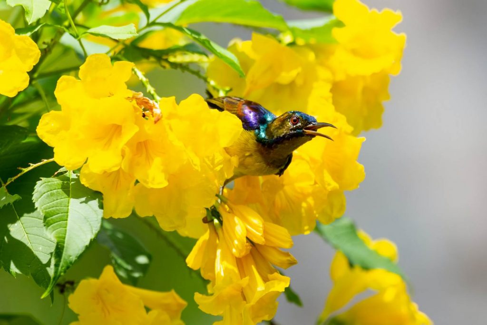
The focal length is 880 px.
required jaw opening for the sunlit leaf @ (67, 218) (centimeters): 2.7
